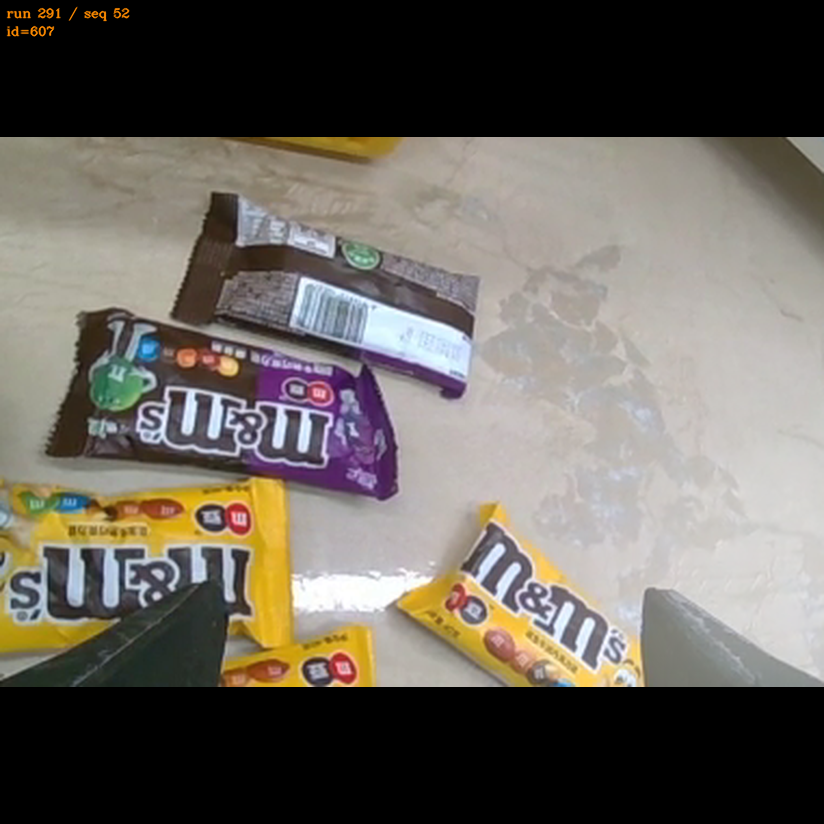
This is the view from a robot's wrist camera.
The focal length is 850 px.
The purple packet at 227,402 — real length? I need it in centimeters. 12.1 centimetres
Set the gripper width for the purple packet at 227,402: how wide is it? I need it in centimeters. 5.2 centimetres
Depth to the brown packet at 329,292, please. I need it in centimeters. 35.3 centimetres
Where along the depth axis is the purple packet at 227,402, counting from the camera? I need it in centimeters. 32.1 centimetres
